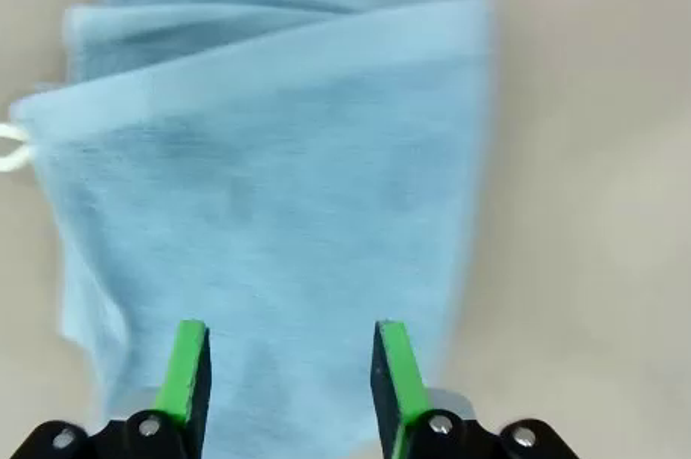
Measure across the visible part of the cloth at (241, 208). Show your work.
Actual size ≈ 16.8 cm
Edges: (40, 177), (467, 243)
Size in the image = √((467 − 40)² + (243 − 177)²) = 432 px
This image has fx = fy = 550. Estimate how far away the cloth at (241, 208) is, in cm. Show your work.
Depth = focal length × actual size / size in the image = 550 × 16.8 / 432 = 21.4 cm
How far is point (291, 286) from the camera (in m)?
0.217
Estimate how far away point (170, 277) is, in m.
0.217
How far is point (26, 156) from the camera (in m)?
0.228
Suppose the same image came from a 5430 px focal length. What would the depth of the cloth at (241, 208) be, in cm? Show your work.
Depth = focal length × actual size / size in the image = 5430 × 16.8 / 432 = 211.2 cm
